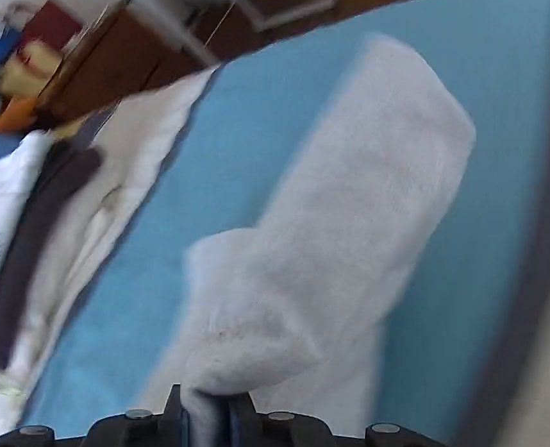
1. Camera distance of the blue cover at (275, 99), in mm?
Somewhere near 516 millimeters.
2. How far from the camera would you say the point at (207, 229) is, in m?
I'd say 0.466 meters.
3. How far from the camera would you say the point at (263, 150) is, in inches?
The depth is 18.8 inches.
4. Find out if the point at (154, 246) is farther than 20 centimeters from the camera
Yes.
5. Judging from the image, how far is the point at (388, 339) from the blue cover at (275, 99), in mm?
320 millimeters
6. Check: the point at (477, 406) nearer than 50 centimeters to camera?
Yes.
